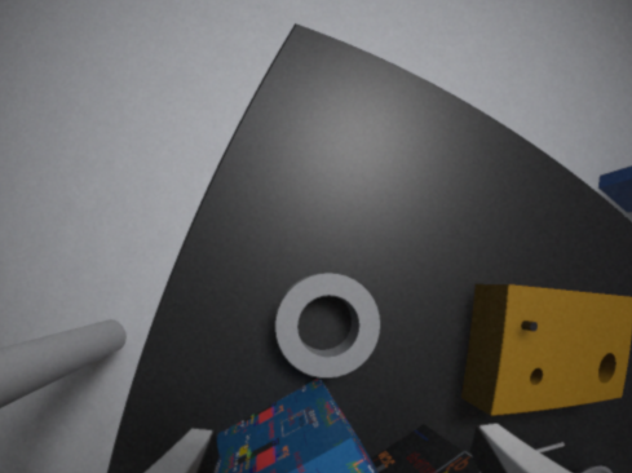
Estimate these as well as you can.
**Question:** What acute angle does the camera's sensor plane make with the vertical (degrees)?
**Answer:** 81°.

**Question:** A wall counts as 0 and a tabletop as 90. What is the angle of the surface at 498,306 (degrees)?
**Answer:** 0°.

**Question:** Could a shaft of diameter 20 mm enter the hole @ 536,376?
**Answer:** No.

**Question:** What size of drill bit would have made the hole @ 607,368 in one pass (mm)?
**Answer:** 21 mm.

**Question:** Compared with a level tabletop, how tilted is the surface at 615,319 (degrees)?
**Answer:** 0°.

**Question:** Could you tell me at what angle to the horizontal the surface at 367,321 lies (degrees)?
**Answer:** 0°.

